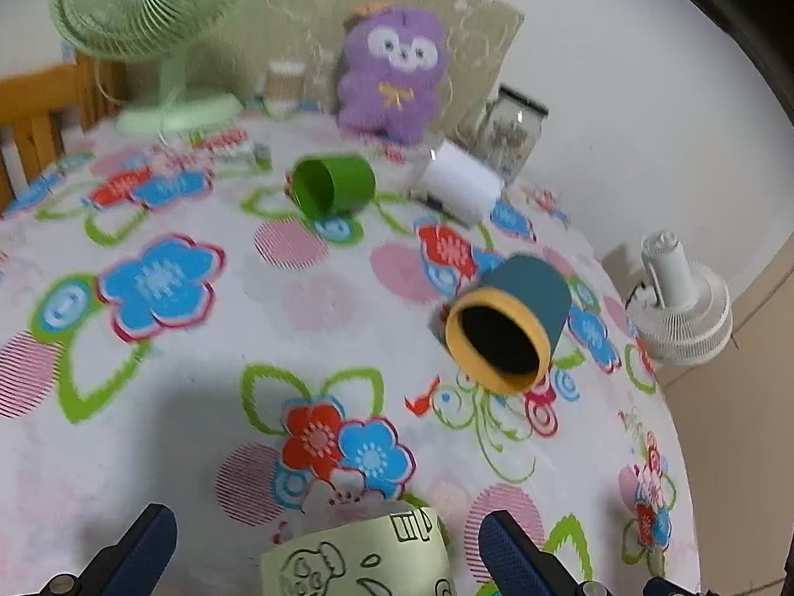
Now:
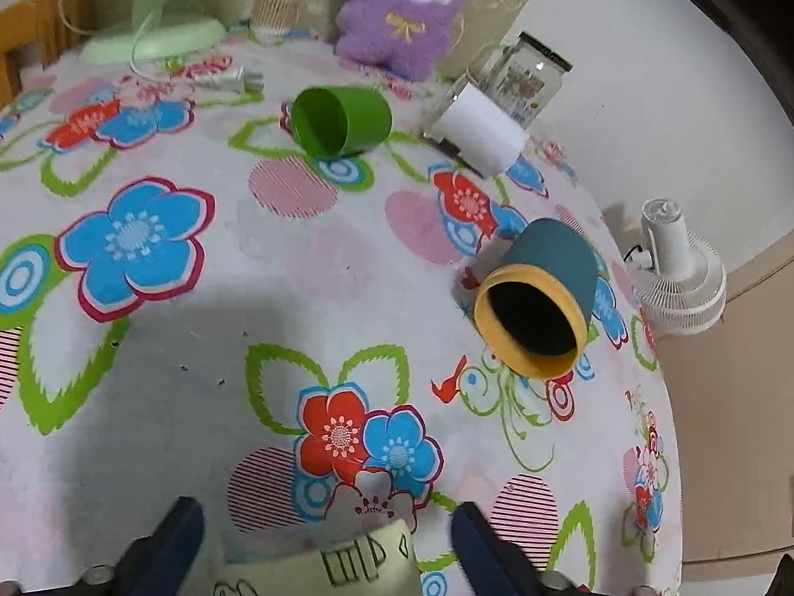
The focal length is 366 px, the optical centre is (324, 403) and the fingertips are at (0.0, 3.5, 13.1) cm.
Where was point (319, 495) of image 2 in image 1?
[296, 486]
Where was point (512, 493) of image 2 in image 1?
[489, 500]
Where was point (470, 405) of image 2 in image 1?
[443, 419]
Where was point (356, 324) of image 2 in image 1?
[338, 351]
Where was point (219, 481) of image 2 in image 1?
[211, 469]
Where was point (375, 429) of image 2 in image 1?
[350, 435]
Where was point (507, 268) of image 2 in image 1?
[470, 294]
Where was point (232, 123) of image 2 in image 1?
[244, 191]
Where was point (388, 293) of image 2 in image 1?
[369, 326]
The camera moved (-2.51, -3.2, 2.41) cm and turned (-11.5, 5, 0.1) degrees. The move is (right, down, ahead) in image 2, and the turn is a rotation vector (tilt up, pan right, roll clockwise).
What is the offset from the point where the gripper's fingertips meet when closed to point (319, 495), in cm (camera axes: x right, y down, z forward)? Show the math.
Match in image 1: (296, 486)
Lens distortion: small
Without the rotation = (296, 486) rotated by (11.5, -5, -0.1) degrees = (265, 412)
Shift in y = 412 − 495 = -83 px
Pixels from centre = 412 − 403 = 9 px
Depth = (focal length × move down − pixels from centre × move ahead) / shift = (366 × (-3.2) − 9 × 2.41) / (-83) = (-1171.2 − 21.69) / (-83) = -1192.89 / (-83) = 14.4 cm
Right of the camera = (x − centre x) × depth / focal length = (319 − 324) × 14.4 / 366 = -0.2 cm
Down from the camera = (y − centre y) × depth / focal length = (495 − 403) × 14.4 / 366 = 3.6 cm
From the fingertips = (right, down, depth) − fingertips = (-0.2, 3.6, 14.4) − (0.0, 3.5, 13.1) = (-0.2, 0.1, 1.3) cm
Would the fingertips close on that exact spot? maybe
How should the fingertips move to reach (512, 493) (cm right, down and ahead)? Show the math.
Match in image 1: (489, 500)
Lens distortion: large, but it mostly cancels out here
Without the rotation = (489, 500) rotated by (11.5, -5, -0.1) degrees = (448, 422)
Shift in y = 422 − 493 = -71 px
Pixels from centre = 422 − 403 = 19 px
Depth = (focal length × move down − pixels from centre × move ahead) / shift = (366 × (-3.2) − 19 × 2.41) / (-71) = (-1171.2 − 45.79) / (-71) = -1216.99 / (-71) = 17.1 cm
Right of the camera ≈ 9.9 cm
Down from the camera ≈ 4.8 cm
From the fingertips = (right, down, depth) − fingertips = (9.9, 4.8, 17.1) − (0.0, 3.5, 13.1) = (9.9, 1.3, 4.0) cm
Would the fingertips close on that exact spot? no
